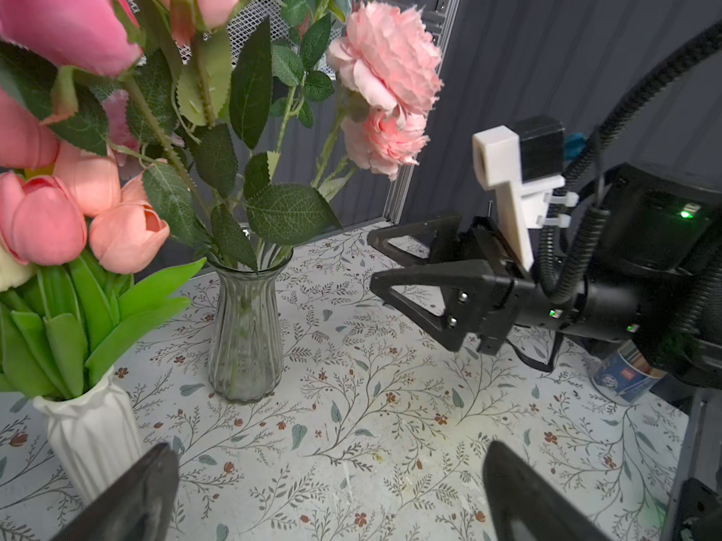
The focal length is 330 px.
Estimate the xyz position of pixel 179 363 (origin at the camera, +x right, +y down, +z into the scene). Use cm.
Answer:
(-26.7, 12.8, 46.0)

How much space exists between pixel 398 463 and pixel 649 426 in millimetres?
435

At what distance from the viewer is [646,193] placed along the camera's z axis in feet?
0.71

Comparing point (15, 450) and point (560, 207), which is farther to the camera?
point (15, 450)

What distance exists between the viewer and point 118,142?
0.611 feet

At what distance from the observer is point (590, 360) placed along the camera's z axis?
676 millimetres

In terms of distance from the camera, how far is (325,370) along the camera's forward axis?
20.15 inches

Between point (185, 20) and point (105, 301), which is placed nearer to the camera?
point (185, 20)

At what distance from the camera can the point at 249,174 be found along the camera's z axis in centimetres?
21.8

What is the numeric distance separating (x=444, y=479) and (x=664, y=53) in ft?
2.27

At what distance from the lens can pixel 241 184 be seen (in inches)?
9.22

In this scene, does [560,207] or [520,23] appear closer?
[560,207]

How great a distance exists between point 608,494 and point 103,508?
1.948 feet

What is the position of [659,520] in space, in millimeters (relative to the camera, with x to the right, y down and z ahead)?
(371, 294, 460)

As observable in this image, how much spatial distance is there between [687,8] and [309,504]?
836 millimetres

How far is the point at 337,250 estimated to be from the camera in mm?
788

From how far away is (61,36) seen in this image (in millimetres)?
102

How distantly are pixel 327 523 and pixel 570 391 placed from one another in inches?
18.04

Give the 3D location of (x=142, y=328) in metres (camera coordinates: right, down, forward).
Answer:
(-0.151, 0.038, 0.213)

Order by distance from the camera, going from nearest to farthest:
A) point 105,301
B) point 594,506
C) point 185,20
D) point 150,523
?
point 150,523 < point 185,20 < point 105,301 < point 594,506

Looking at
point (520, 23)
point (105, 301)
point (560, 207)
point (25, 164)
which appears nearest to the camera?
point (25, 164)

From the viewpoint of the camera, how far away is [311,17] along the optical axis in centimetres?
36.6

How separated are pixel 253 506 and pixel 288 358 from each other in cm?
19.6
